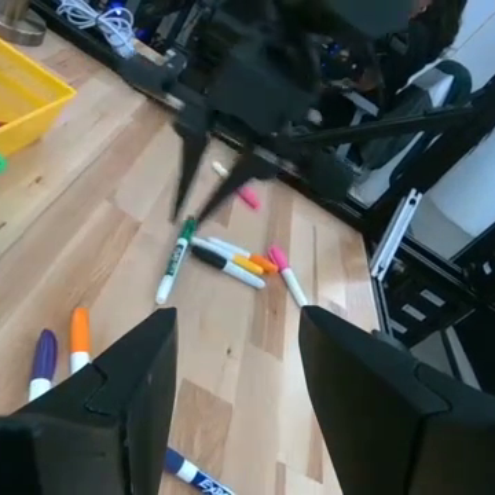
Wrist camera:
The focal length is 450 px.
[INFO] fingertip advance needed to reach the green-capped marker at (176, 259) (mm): 300
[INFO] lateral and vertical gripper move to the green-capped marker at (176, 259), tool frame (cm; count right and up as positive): -4, -10
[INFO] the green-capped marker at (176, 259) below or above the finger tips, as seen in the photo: above
